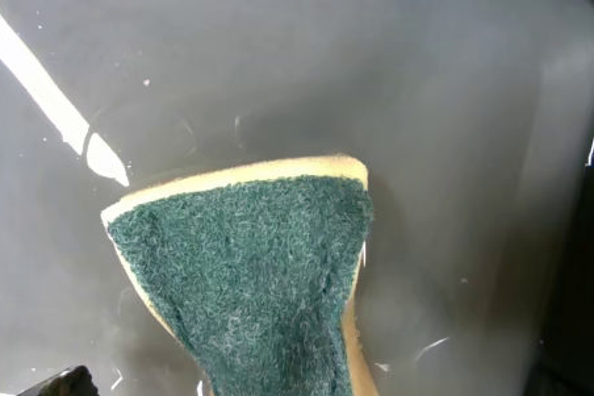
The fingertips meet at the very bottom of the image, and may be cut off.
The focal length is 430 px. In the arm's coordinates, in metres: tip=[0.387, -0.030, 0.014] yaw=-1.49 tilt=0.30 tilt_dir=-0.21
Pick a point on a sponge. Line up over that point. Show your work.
Sponge: pixel (238, 238)
Going straight down, the gripper lands at: (307, 389)
Gap right in the image ≈ -0.014 m
Gap up in the image ≈ 0.034 m
Image right, in the arm's axes = (cos(yaw), sin(yaw)) = (cos(-1.49), sin(-1.49)) = (0.081, -0.997)
Image up, in the arm's axes = (-sin(yaw), cos(yaw)) = (0.997, 0.081)
Move = gap right × image right + gap up × image up = -0.014 × (0.081, -0.997) + 0.034 × (0.997, 0.081) = (0.033, 0.017) m
Goal = tip + move = (0.387, -0.030) + (0.033, 0.017) = (0.420, -0.013) m
Length of the move = √(0.033² + 0.017²) = 0.037 m
Lined up to begin with (within 0.02 m)? 0.037 ≥ 0.02, so no
